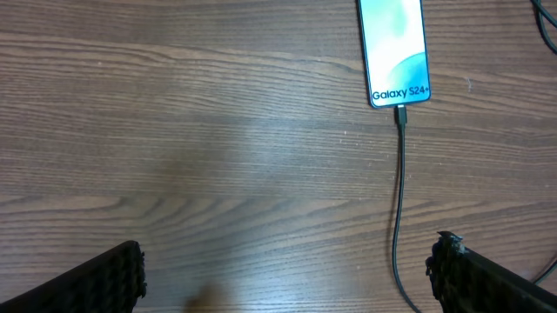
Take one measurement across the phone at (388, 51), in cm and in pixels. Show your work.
True span: about 7.4 cm
Opposite edges: (364, 54), (425, 47)
Span in the image = sqrt((425 - 364)^2 + (54 - 47)^2) = 61 px
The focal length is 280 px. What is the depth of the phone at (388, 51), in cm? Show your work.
Depth = focal length * true span / span in the image = 280 * 7.4 / 61 = 34.0 cm
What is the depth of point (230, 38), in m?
0.307
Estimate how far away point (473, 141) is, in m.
0.353
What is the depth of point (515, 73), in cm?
35.6
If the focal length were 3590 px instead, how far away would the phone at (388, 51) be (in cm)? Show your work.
Depth = focal length * true span / span in the image = 3590 * 7.4 / 61 = 435.5 cm
